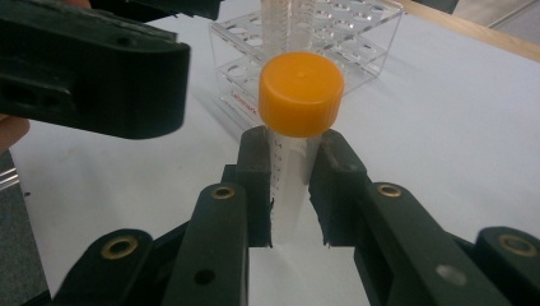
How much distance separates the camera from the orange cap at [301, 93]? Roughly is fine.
Approximately 7 cm.
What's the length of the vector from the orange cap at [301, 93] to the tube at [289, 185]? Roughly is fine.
Approximately 4 cm.
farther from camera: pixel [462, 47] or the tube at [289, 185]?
Pixel [462, 47].
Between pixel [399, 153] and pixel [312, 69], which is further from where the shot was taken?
Pixel [399, 153].
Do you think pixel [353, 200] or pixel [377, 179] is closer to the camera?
Pixel [353, 200].
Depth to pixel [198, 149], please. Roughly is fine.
Approximately 23 cm.
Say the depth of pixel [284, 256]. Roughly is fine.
Approximately 17 cm.
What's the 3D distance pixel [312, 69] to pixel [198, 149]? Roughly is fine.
Approximately 18 cm.
